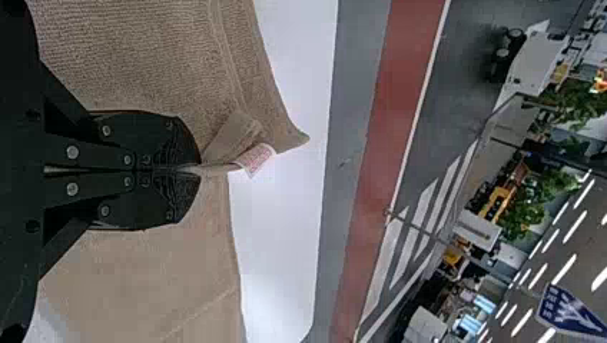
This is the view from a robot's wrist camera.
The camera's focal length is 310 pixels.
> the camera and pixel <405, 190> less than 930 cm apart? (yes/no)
yes
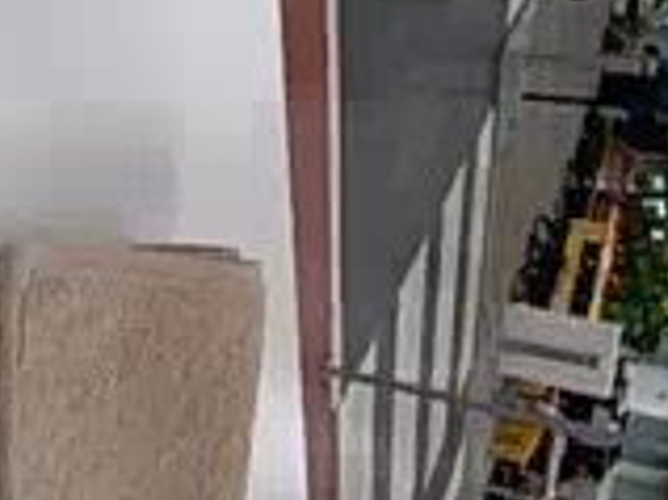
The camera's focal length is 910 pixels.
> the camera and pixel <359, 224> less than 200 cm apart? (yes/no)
no
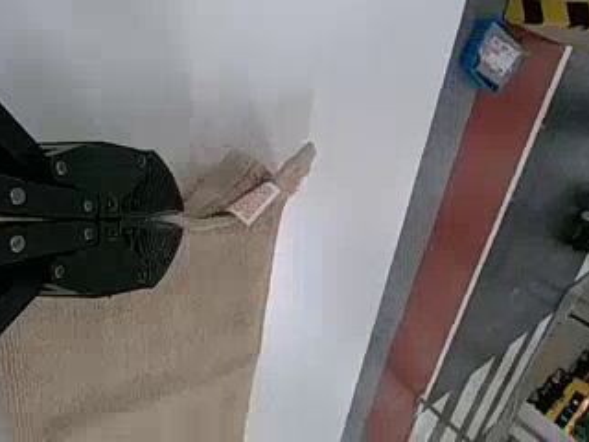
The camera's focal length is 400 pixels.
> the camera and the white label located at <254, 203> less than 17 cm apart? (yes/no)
no
